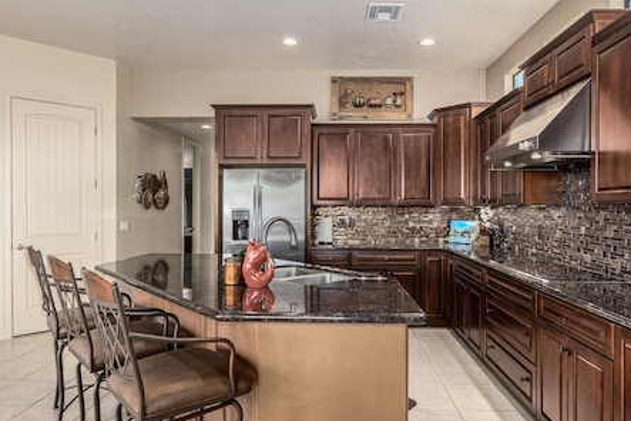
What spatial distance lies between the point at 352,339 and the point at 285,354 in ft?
0.97

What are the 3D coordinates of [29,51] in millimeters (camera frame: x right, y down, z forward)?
(-2880, -1602, 4436)

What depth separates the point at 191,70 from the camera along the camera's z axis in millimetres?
5266

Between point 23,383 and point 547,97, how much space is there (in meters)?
4.30

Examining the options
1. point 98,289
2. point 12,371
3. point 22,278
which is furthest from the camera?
point 22,278

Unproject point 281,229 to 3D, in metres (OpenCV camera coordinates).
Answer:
(-0.37, 0.21, 4.80)

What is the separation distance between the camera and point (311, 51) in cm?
460

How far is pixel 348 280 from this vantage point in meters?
2.46

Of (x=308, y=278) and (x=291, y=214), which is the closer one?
(x=308, y=278)

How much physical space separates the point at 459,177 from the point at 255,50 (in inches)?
102

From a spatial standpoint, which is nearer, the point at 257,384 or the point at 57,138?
the point at 257,384

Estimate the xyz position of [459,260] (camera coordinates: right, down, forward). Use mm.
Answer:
(1404, 491, 4131)

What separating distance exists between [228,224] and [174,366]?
10.1ft

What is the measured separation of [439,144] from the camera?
4.83 meters

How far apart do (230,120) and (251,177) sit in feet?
2.27

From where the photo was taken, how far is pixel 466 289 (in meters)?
3.92

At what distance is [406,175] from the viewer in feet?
16.2

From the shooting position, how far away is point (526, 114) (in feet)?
10.1

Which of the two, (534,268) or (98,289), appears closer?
(98,289)

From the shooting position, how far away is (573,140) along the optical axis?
8.08 ft

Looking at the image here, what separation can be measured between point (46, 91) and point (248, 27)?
2279 millimetres

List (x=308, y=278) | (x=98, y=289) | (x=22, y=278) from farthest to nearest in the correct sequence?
1. (x=22, y=278)
2. (x=308, y=278)
3. (x=98, y=289)

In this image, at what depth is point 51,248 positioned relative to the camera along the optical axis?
4589 mm
